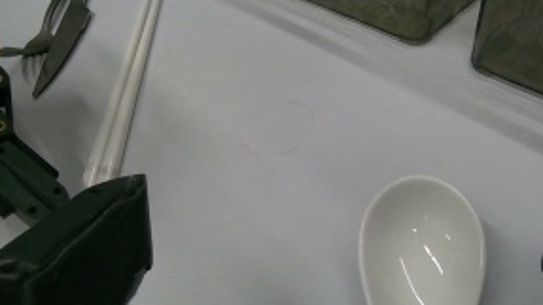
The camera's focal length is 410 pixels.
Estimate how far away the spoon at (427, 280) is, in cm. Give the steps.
Actual size ~ 4.0 cm
Edge pixels: (362, 280), (483, 280)
Size in the image = 483 - 362 = 121 px
Depth = focal length * actual size / size in the image = 410 * 4.0 / 121 = 13.6 cm
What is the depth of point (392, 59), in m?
0.229
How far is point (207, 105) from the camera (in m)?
0.229
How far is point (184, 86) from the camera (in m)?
0.244
